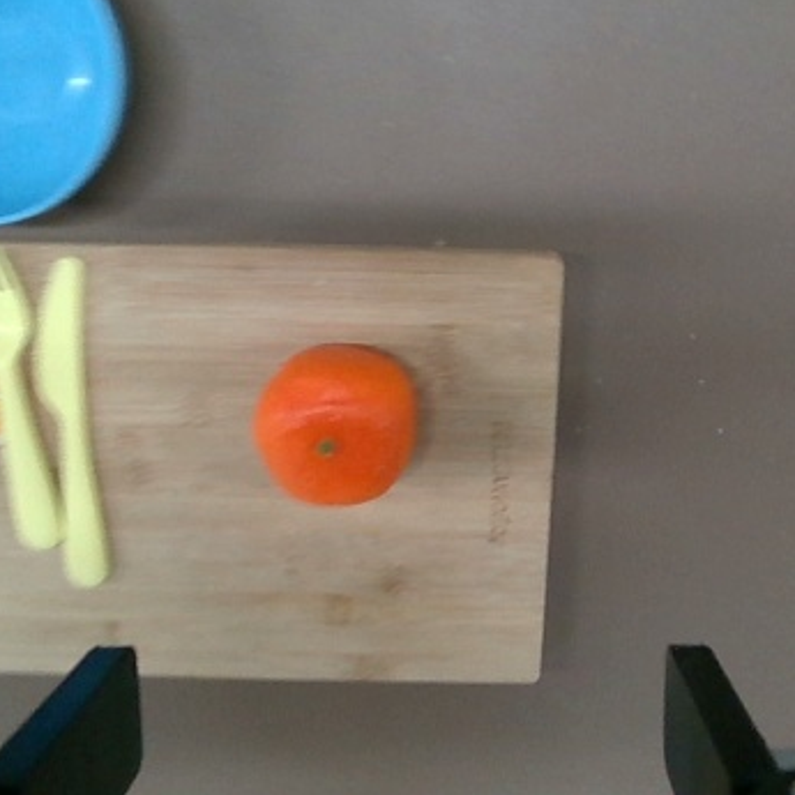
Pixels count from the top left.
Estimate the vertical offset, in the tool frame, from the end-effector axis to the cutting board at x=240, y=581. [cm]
The gripper should go 10cm down.
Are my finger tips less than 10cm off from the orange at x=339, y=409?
Nope.
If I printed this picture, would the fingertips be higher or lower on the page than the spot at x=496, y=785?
In the picture, the fingertips appear higher than the spot at x=496, y=785.
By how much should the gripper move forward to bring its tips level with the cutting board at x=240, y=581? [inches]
It's 12in.
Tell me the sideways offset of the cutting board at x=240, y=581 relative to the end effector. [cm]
11cm to the left.
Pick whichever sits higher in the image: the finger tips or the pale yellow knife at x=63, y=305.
The pale yellow knife at x=63, y=305 is higher in the image.
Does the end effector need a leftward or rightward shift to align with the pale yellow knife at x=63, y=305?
Left, judging by the image.
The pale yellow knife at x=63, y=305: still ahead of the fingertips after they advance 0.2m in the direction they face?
Yep.
